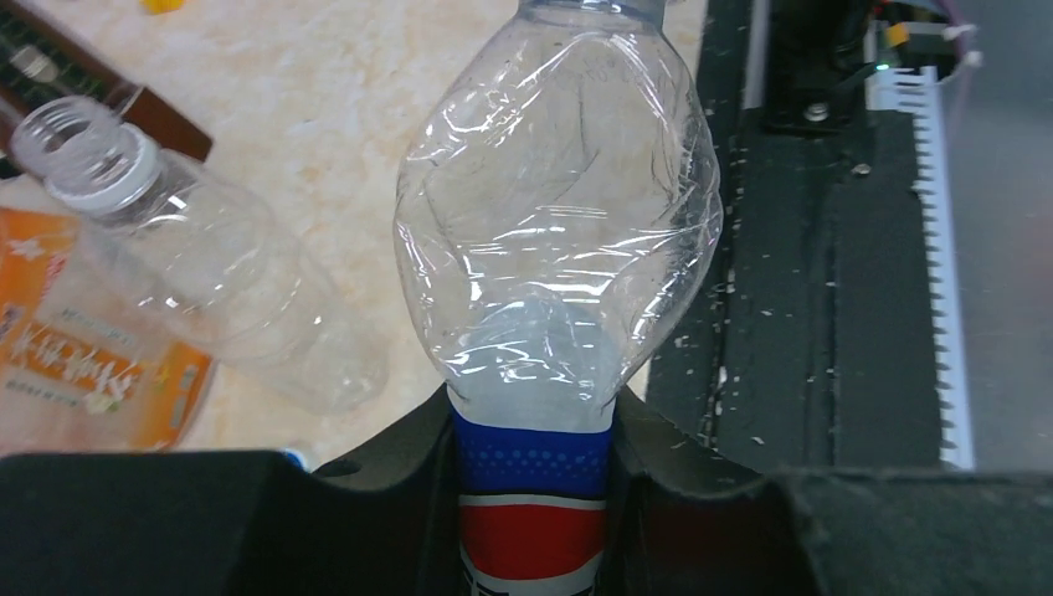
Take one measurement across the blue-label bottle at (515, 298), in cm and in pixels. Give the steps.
Physical size ≈ 5.1 cm
Edge pixels: (406, 298), (692, 298)
Size in pixels = 692 − 406 = 286 px
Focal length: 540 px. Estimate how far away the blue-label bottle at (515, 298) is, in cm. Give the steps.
Distance from the camera = focal length × physical size / size in pixels = 540 × 5.1 / 286 = 9.6 cm
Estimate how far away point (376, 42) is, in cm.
47.4
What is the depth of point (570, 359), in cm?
9.0
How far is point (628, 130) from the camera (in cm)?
9.6
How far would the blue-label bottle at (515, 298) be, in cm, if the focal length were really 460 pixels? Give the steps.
Distance from the camera = focal length × physical size / size in pixels = 460 × 5.1 / 286 = 8.2 cm
